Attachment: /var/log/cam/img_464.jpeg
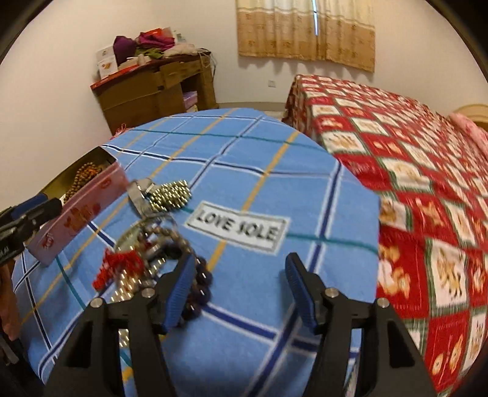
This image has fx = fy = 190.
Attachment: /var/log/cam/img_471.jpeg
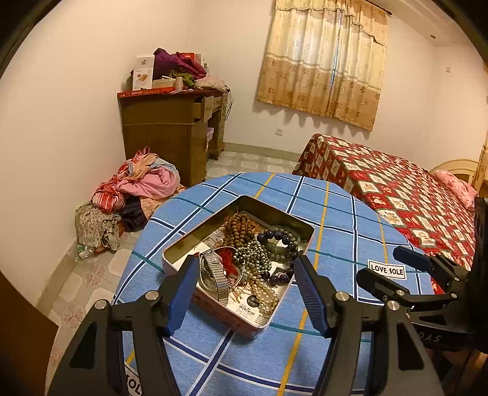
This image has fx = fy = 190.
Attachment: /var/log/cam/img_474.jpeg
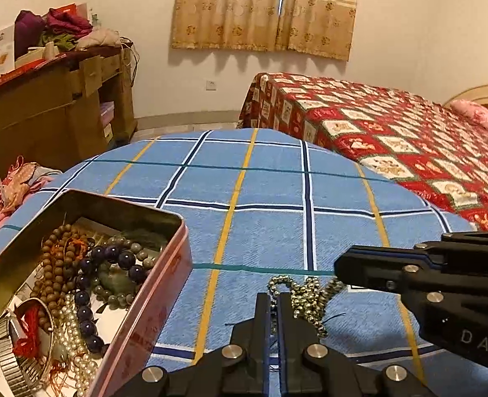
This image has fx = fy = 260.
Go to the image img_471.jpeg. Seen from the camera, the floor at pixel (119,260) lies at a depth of 85.5 centimeters.
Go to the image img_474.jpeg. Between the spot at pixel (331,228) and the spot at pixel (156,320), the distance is 18.0 centimeters.
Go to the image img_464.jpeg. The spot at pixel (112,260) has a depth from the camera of 12.4 centimeters.
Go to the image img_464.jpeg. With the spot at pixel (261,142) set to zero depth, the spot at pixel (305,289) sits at -18.3 centimeters.
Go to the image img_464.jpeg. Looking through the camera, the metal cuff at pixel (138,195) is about 19.6 centimeters away.
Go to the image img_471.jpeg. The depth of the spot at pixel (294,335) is 18.8 centimeters.
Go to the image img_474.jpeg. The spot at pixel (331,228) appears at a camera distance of 24.2 centimeters.
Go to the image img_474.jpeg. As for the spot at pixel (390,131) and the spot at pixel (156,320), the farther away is the spot at pixel (390,131).
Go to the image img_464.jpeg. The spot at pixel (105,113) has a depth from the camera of 105.2 centimeters.
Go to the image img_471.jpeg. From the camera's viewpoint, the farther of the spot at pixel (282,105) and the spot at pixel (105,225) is the spot at pixel (282,105).
